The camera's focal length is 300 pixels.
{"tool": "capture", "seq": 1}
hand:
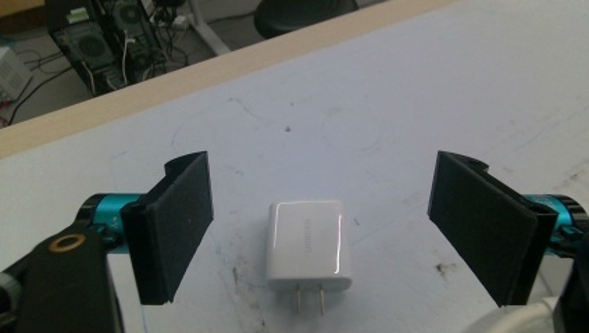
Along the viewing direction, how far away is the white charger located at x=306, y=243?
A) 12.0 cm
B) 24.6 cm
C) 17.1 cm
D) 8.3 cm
C

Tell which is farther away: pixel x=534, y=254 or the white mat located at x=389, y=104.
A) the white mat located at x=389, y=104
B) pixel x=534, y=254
A

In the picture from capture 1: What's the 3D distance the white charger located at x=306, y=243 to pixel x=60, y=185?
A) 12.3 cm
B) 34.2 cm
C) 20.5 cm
C

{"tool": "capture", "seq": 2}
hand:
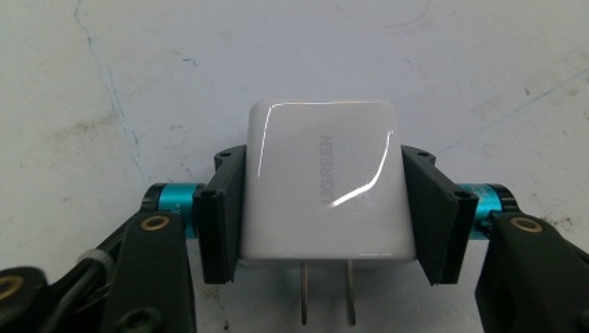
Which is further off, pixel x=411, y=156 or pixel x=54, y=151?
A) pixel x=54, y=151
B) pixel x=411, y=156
A

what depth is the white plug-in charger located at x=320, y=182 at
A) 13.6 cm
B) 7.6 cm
B

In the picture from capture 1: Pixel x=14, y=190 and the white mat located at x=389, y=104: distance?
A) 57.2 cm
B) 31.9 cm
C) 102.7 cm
B

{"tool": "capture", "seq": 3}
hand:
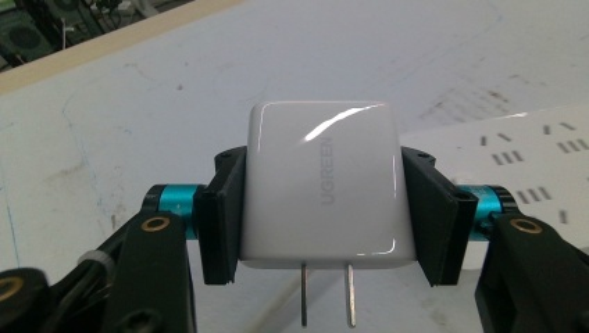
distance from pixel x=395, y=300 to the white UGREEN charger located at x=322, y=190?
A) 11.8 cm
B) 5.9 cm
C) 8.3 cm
A

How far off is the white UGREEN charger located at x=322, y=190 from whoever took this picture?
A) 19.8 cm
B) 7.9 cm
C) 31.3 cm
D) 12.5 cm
B

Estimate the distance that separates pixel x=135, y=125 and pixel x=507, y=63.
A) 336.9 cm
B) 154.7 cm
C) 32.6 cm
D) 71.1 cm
C

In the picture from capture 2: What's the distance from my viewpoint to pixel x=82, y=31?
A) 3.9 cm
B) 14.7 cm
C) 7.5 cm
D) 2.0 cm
B

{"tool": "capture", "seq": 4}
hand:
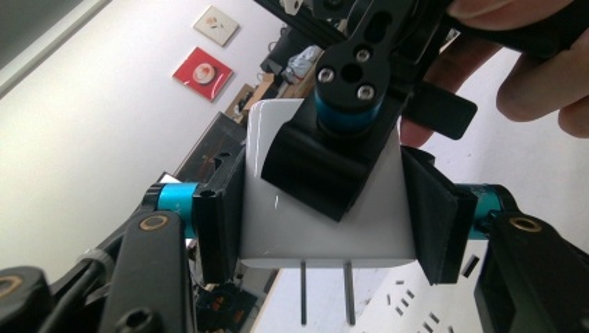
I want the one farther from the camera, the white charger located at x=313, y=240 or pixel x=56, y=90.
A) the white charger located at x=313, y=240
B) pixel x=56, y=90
B

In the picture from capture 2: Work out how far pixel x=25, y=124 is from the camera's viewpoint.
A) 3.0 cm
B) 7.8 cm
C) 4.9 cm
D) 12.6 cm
D

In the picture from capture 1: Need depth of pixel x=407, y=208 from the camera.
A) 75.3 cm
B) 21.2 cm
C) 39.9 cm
B

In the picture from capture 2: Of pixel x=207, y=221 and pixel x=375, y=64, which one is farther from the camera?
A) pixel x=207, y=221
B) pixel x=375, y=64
B

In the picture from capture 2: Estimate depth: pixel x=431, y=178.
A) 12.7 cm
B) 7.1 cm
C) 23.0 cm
B

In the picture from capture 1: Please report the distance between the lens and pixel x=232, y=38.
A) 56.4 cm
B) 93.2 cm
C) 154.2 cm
C

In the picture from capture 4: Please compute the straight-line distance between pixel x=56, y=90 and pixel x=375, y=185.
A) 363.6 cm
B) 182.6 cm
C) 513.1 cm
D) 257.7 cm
A

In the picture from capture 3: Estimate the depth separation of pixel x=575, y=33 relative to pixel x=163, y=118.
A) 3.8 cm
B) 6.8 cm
A

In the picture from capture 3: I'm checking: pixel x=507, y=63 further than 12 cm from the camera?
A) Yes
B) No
A

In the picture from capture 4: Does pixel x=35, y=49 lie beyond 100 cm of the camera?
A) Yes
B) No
A

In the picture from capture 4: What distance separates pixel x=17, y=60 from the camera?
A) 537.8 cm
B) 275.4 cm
B

